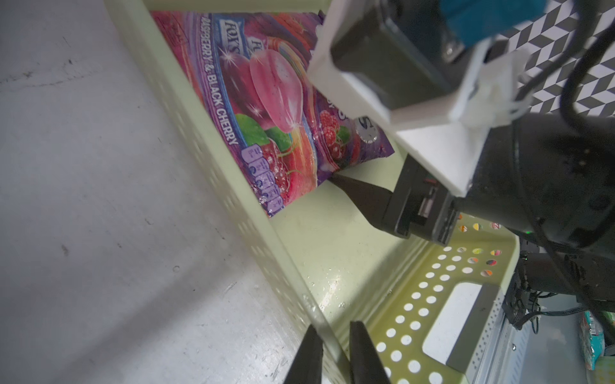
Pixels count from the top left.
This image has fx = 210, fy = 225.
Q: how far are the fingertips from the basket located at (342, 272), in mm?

99 mm

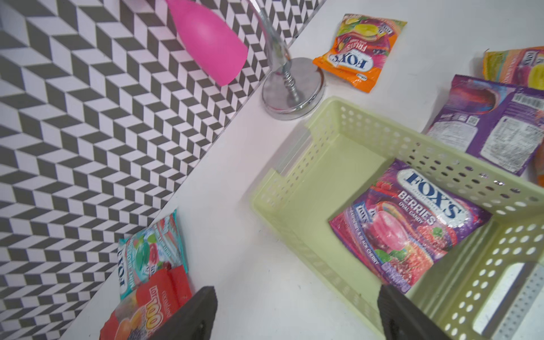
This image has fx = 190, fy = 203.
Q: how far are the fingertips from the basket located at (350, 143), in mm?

310 mm

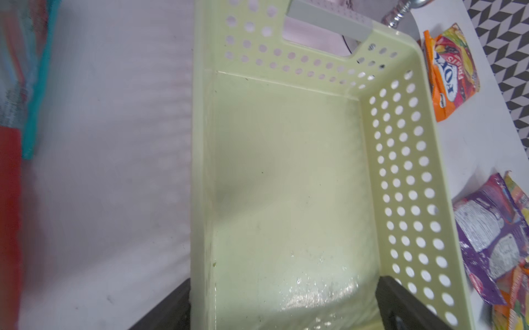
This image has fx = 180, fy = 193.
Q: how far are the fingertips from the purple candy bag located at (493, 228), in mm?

398 mm

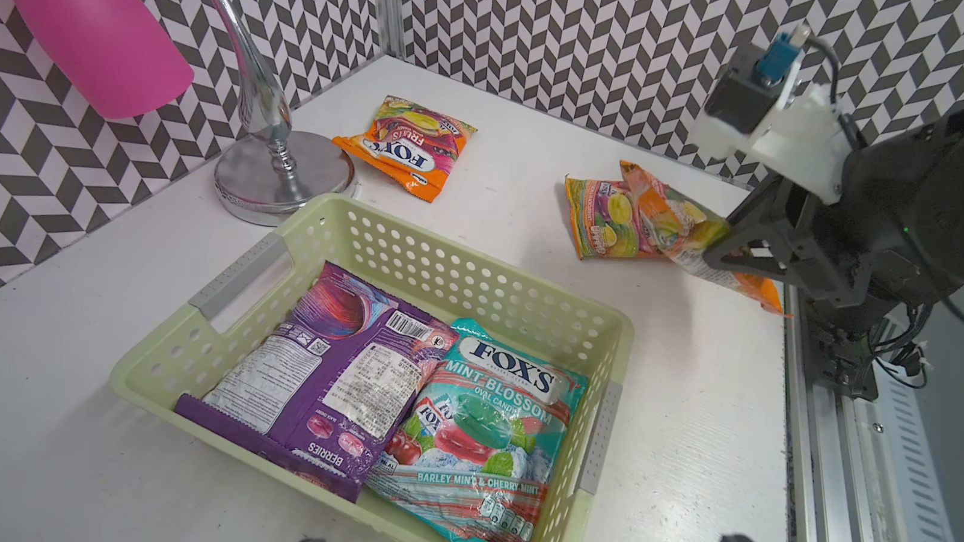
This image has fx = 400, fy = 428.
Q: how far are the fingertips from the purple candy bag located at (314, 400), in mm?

241 mm

